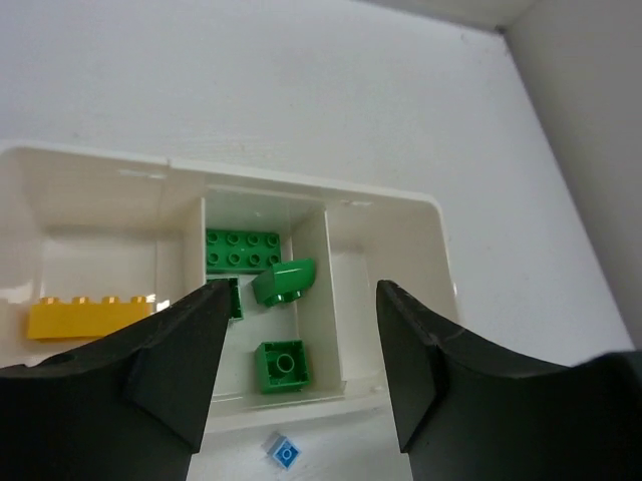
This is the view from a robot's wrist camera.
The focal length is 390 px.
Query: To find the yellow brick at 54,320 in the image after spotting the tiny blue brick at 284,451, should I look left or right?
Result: left
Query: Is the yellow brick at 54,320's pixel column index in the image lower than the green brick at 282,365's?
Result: yes
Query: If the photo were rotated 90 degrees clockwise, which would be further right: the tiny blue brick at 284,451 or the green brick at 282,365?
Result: the green brick
